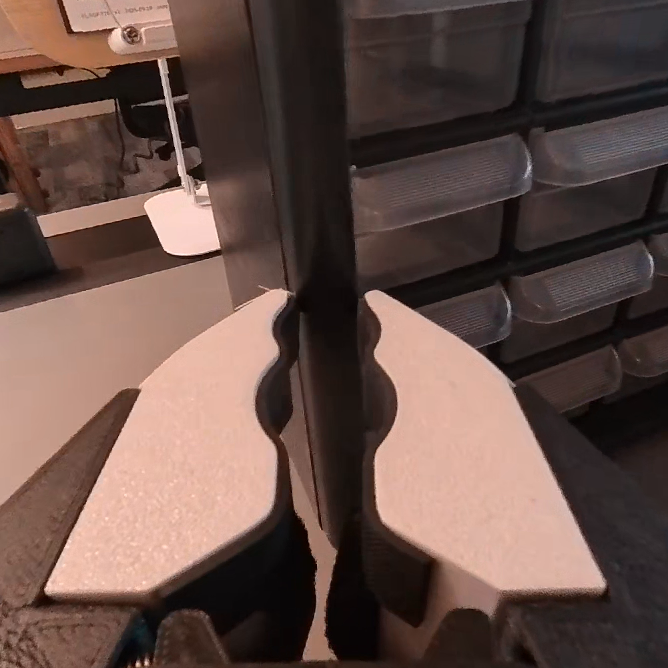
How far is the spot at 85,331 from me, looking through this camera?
36.7 cm.

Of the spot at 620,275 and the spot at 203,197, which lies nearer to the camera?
The spot at 620,275 is the nearer one.

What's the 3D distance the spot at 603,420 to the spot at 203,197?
My estimate is 43.0 cm.

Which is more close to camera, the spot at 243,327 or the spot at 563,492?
The spot at 563,492 sits closer.

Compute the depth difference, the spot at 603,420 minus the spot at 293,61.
Roughly 13.2 cm farther from the camera.

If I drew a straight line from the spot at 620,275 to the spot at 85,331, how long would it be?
It's about 32.4 cm.

